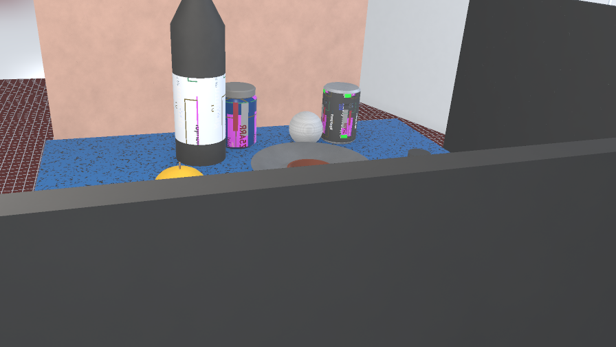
how far away is the jar at 240,115 from the can at 339,112
~195 mm.
how far away is the ball at 305,127 from the spot at pixel 231,23
~405 mm.
how far away is the spot at pixel 275,162 from the spot at pixel 485,193
~649 mm.
how far away is the spot at pixel 432,288 from the spot at pixel 223,208
~139 mm.
how far away is the spot at pixel 290,245 from the spot at pixel 166,122
~1081 mm.
The can at 339,112: how much farther than the spot at pixel 432,288?
~706 mm.
